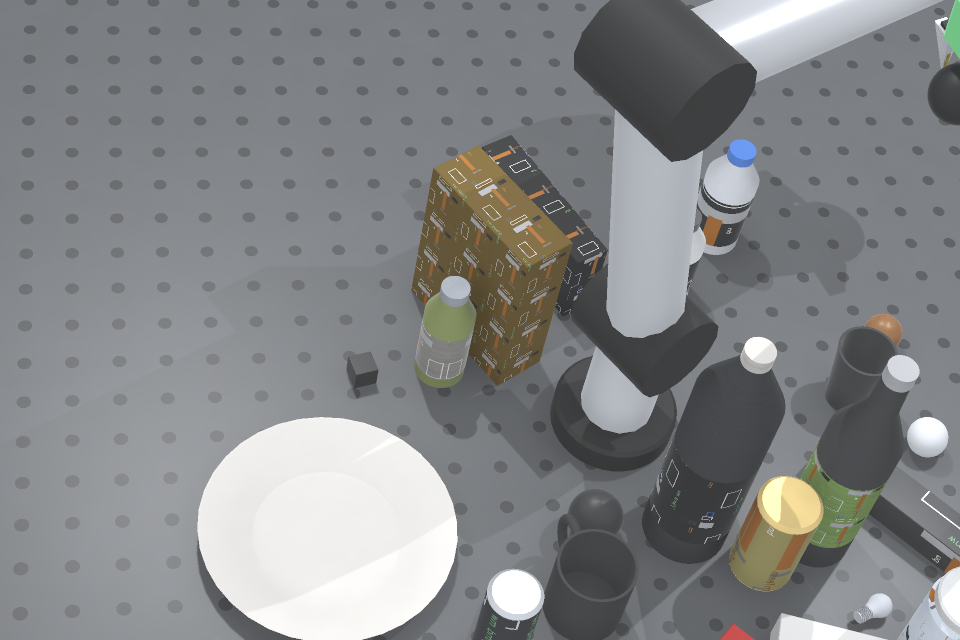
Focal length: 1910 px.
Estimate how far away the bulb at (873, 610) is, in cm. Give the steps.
Actual span ~ 3.9 cm
Edge pixels: (860, 623), (888, 597)
Span in the image = sqrt((888 - 860)**2 + (623 - 597)**2) = 38 px
Depth = focal length * actual span / span in the image = 1910 * 3.9 / 38 = 196.0 cm
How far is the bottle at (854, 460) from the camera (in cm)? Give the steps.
Actual span ~ 7.3 cm
Edge pixels: (819, 442), (888, 477)
Span in the image = sqrt((888 - 819)**2 + (477 - 442)**2) = 77 px
Depth = focal length * actual span / span in the image = 1910 * 7.3 / 77 = 181.1 cm
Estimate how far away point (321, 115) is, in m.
2.236
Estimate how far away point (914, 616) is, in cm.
185.5
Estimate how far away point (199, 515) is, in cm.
186.9
